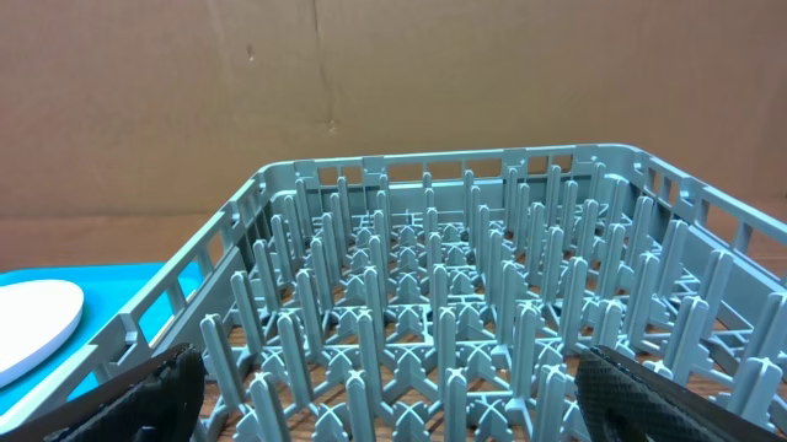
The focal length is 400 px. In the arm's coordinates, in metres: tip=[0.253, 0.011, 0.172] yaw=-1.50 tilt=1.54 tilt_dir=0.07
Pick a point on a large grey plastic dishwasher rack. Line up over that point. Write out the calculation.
Large grey plastic dishwasher rack: at (529, 259)
Where the gripper would land: below the image
Offset right in the image: about 0.140 m
Offset up in the image: about 0.303 m
Image right, in the arm's axes = (cos(yaw), sin(yaw)) = (cos(-1.50), sin(-1.50)) = (0.071, -0.997)
Image up, in the arm's axes = (-sin(yaw), cos(yaw)) = (0.997, 0.071)
Move = offset right * image right + offset up * image up = 0.140 * (0.071, -0.997) + 0.303 * (0.997, 0.071) = (0.312, -0.118) m
Goal = tip + move = (0.253, 0.011) + (0.312, -0.118) = (0.565, -0.107) m
Length of the move = sqrt(0.312^2 + (-0.118)^2) = 0.334 m
Already lined up (within 0.02 m)? 0.334 >= 0.02, so no
